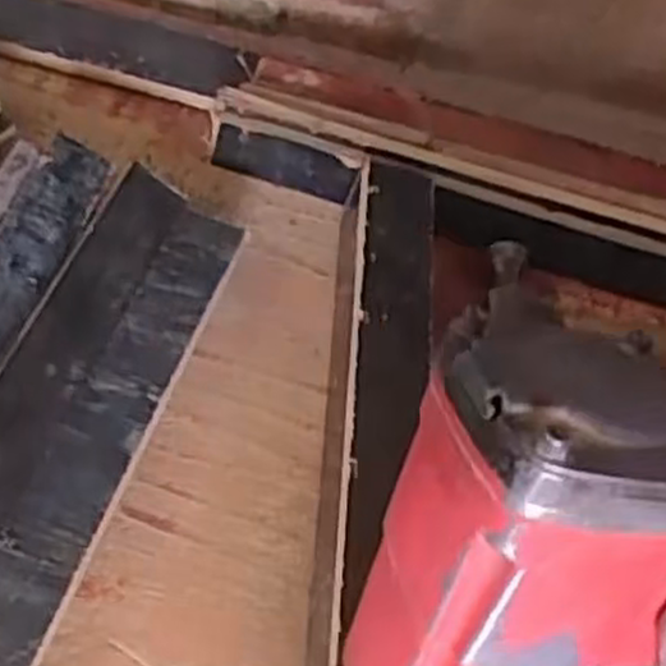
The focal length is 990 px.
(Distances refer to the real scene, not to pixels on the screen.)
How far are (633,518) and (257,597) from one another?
32.0 centimetres

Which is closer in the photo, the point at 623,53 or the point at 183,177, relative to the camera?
the point at 183,177

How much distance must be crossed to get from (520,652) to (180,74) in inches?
24.29

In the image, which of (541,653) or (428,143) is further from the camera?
(428,143)

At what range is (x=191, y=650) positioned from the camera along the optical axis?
0.514m

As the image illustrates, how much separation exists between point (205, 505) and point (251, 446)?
0.053 metres

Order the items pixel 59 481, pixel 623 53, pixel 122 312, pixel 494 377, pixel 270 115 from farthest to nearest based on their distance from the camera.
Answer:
1. pixel 623 53
2. pixel 270 115
3. pixel 122 312
4. pixel 59 481
5. pixel 494 377

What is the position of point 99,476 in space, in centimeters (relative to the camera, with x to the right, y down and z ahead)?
(-13.2, 8.1, 54.3)

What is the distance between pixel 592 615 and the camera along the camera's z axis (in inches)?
11.32

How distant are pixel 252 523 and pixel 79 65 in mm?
426

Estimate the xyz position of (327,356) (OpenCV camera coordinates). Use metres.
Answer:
(-0.005, 0.016, 0.657)

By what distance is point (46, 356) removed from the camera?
575 mm

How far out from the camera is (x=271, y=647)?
0.525 meters

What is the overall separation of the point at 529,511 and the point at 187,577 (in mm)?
324

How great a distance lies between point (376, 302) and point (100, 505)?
0.687ft

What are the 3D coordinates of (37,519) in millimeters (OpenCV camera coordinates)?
(-160, 101, 516)

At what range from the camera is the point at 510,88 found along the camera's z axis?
0.901m

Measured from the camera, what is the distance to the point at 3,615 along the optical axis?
480mm

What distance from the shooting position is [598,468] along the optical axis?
0.831 feet

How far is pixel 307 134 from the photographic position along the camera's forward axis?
28.84 inches

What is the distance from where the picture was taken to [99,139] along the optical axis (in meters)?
0.774

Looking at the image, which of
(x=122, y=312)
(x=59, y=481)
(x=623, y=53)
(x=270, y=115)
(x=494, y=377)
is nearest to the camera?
(x=494, y=377)

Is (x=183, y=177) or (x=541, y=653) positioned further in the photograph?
(x=183, y=177)
